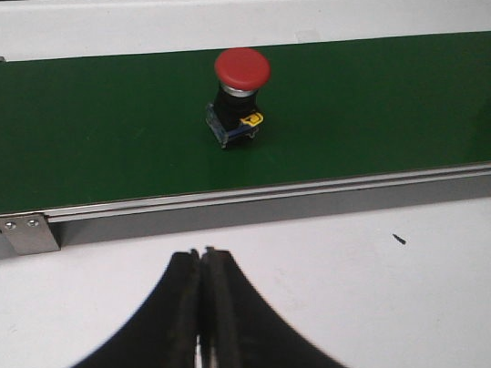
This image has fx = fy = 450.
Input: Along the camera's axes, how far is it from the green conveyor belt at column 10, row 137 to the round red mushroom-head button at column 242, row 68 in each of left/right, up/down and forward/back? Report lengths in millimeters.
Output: right: 178; up: 44; back: 41
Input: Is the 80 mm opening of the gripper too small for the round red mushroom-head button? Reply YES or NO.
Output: NO
